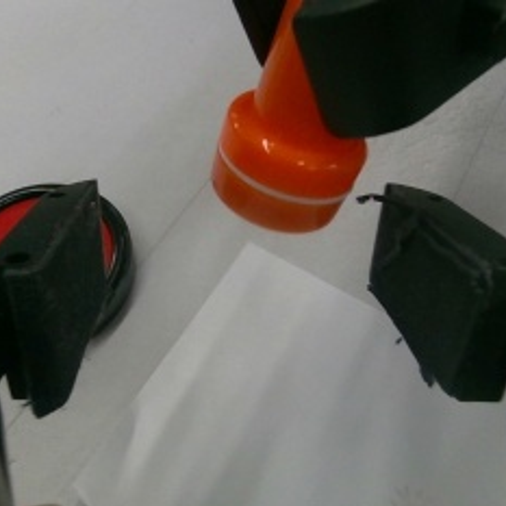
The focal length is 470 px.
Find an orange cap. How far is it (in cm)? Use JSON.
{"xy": [287, 168], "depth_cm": 7.8}
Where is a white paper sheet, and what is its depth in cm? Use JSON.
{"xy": [287, 424], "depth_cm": 15.1}
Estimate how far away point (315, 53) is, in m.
0.06
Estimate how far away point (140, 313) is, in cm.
17.3
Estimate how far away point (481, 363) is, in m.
0.08
